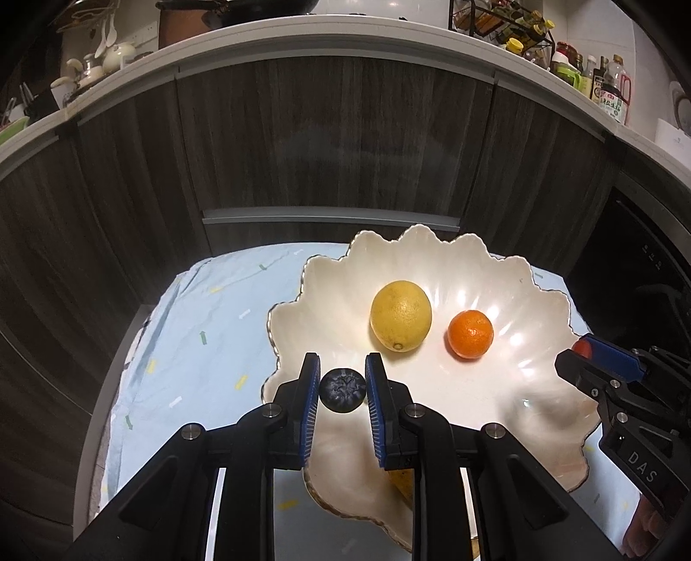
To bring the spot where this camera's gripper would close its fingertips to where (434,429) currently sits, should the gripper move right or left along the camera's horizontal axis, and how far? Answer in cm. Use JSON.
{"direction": "right", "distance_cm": 2.8}

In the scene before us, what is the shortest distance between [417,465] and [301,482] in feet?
0.450

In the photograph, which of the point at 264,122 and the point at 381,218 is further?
the point at 381,218

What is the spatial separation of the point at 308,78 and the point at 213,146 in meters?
0.221

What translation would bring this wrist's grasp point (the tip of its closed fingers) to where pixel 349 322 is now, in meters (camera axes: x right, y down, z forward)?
(0.007, -0.009, 0.108)

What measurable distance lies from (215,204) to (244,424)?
55.5cm

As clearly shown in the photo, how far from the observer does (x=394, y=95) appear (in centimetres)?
35.2

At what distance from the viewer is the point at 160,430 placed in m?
0.161

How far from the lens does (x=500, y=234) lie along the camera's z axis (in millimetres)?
544

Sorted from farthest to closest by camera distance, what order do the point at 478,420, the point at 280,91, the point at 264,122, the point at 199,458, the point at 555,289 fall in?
the point at 264,122
the point at 280,91
the point at 555,289
the point at 478,420
the point at 199,458

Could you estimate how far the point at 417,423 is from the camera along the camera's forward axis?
72 mm

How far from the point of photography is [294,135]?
1.348ft

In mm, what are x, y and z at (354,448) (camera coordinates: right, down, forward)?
(8, 107, 162)

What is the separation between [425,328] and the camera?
210 mm

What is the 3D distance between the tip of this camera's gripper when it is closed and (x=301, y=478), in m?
0.107

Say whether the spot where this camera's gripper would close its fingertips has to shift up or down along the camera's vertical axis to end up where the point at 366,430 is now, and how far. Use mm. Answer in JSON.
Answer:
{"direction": "down", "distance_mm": 67}

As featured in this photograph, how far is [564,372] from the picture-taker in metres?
0.114

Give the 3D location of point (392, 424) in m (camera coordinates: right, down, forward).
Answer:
(0.015, 0.041, 0.074)

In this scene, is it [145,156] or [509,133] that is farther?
[145,156]

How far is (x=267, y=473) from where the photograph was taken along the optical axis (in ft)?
0.178

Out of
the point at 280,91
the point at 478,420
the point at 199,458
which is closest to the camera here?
the point at 199,458

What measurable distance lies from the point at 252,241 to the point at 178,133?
30.4cm

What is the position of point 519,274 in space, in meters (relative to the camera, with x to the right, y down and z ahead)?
(0.189, -0.020, 0.239)

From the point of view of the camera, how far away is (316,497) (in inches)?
3.93

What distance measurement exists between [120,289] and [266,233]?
1.866 feet

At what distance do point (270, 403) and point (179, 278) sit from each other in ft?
0.951
